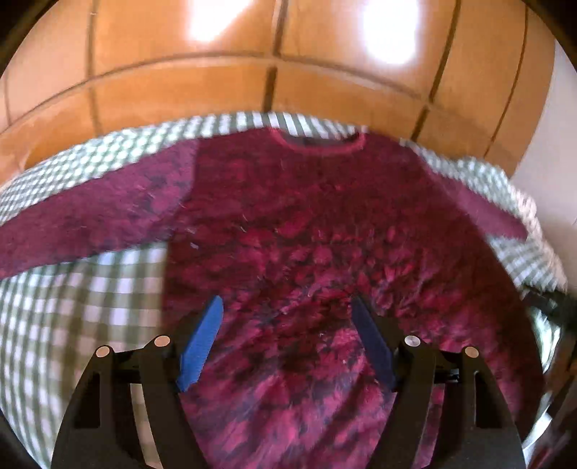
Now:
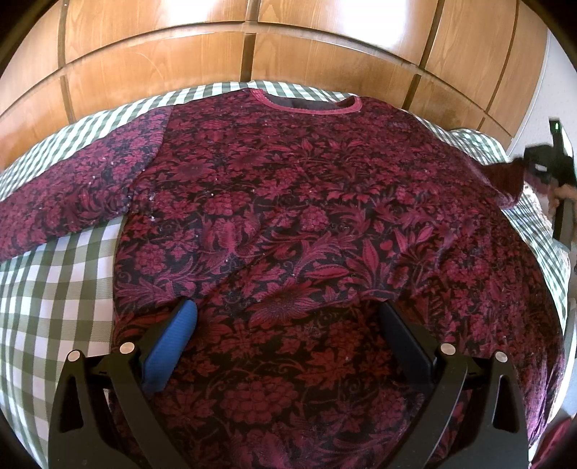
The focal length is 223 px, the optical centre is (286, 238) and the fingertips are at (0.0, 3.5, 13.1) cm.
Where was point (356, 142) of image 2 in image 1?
[358, 182]
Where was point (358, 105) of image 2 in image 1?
[362, 143]
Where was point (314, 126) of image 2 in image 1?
[322, 168]
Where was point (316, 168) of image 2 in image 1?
[324, 210]
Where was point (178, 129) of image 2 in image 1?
[207, 167]
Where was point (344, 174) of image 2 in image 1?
[345, 215]
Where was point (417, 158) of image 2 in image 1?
[410, 196]
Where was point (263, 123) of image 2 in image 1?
[280, 164]
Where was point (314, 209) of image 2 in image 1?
[322, 247]
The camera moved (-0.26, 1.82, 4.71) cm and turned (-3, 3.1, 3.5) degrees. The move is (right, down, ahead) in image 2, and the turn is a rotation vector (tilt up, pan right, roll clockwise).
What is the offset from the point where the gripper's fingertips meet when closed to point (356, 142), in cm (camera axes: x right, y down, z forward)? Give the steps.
Match in image 1: (358, 182)
Lens distortion: too large to triangulate
Estimated depth ≈ 19.9 cm
Right of the camera ≈ 7.0 cm
Down from the camera ≈ -9.6 cm
Offset = (right, down, depth) − fingertips = (7.0, -9.6, 19.9) − (0.0, 3.5, 13.1) = (7.0, -13.1, 6.8) cm
Between the fingers? no
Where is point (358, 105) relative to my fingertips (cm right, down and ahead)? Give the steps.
Match in image 1: (362, 143)
Lens distortion: too large to triangulate
Estimated depth ≈ 24.7 cm
Right of the camera ≈ 9.7 cm
Down from the camera ≈ -17.8 cm
Offset = (right, down, depth) − fingertips = (9.7, -17.8, 24.7) − (0.0, 3.5, 13.1) = (9.7, -21.3, 11.6) cm
Between the fingers? no
